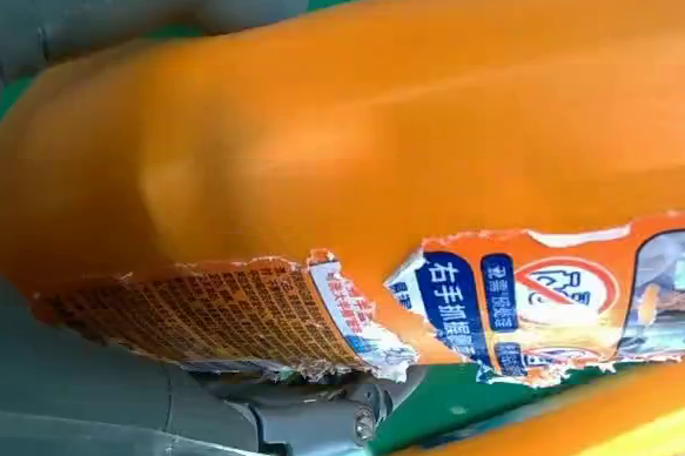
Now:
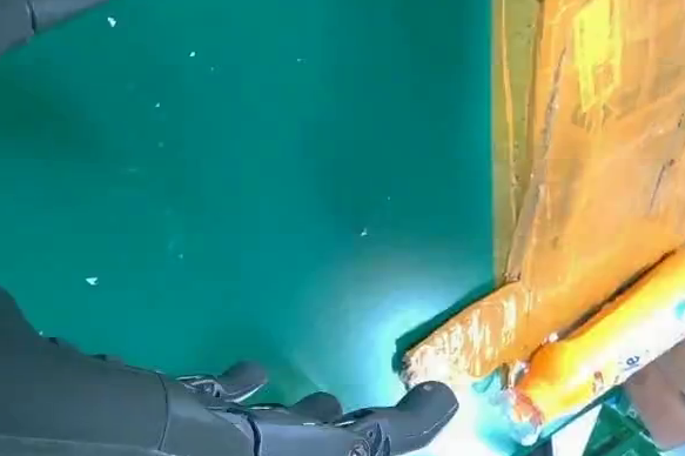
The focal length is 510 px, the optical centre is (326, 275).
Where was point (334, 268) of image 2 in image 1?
out of view
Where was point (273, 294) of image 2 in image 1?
out of view
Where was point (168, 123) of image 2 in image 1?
out of view
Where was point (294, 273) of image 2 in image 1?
out of view
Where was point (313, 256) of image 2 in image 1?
out of view
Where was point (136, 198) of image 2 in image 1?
out of view
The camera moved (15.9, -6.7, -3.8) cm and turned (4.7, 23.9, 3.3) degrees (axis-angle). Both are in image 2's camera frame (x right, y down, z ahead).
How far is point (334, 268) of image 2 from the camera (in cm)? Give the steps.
Match in image 1: out of view, so can't triangulate
Depth by eye ~ 32.7 cm
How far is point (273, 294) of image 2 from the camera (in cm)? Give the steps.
Match in image 1: out of view, so can't triangulate
Depth by eye ~ 31.3 cm
